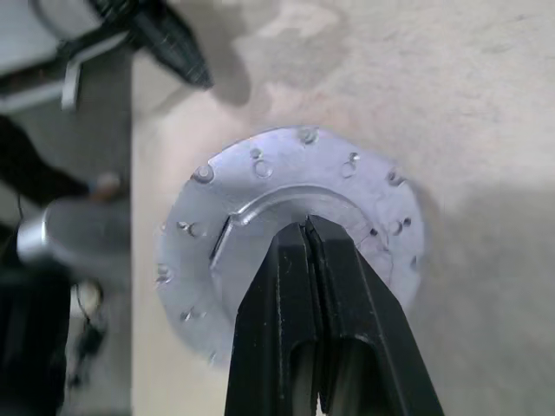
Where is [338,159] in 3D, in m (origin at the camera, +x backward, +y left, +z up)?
(-0.114, -0.022, 0.016)

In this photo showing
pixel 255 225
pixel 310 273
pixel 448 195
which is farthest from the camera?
pixel 448 195

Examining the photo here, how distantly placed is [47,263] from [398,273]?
0.399 m

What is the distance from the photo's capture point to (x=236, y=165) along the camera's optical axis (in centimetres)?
10.9

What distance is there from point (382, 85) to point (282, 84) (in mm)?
76

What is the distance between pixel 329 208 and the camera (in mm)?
110

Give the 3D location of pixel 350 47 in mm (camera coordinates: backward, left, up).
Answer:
(-272, -62, 128)

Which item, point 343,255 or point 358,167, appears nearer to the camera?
point 343,255

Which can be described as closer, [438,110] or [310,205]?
[310,205]

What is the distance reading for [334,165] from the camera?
0.114 metres

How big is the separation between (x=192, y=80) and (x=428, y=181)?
0.162 metres

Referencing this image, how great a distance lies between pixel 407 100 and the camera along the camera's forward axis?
240 mm

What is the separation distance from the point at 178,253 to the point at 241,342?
0.057 metres

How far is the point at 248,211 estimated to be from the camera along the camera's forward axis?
0.110 m

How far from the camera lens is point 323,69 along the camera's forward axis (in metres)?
0.267

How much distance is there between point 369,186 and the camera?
0.115 metres

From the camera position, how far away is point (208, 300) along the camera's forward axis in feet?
0.358

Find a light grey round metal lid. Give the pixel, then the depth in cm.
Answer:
(251,247), 10.9 cm
